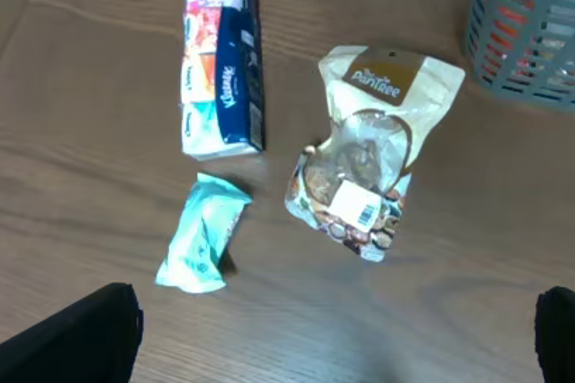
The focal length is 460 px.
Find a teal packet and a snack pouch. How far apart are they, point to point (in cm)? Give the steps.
Teal packet: pixel (217, 202), depth: about 46.0 cm
Snack pouch: pixel (391, 86), depth: about 46.9 cm
Offset in the image plane: about 21.1 cm
Depth offset = 46.9 - 46.0 = 0.9 cm
Total distance = sqrt(offset in the image plane^2 + depth offset^2) = sqrt(21.1^2 + 0.9^2) = 21.1 cm
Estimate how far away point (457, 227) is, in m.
0.474
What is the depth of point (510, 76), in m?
0.431
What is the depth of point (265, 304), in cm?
47.4
